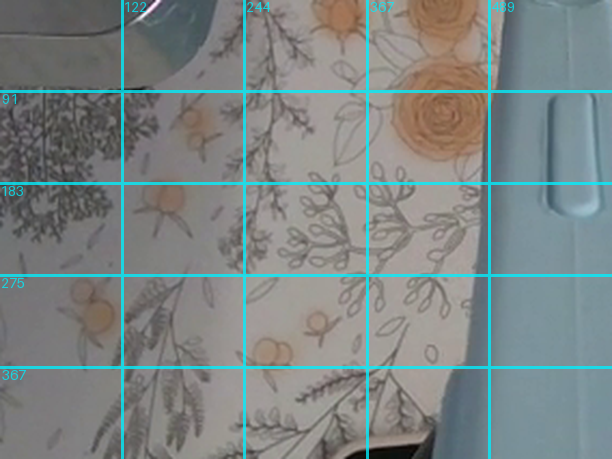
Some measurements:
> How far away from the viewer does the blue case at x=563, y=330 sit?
6.2 cm
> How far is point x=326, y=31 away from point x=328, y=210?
6.8 cm
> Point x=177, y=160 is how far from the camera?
35.9 cm
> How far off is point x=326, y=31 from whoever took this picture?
35.5 cm
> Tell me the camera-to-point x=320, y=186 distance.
34.8 cm
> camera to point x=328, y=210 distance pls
34.6 cm
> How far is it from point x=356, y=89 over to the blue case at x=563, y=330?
29.4 cm
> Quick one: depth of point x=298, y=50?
35.6 cm
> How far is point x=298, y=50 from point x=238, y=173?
5.1 cm
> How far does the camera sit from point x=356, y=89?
35.0 cm
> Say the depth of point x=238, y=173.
35.5 cm
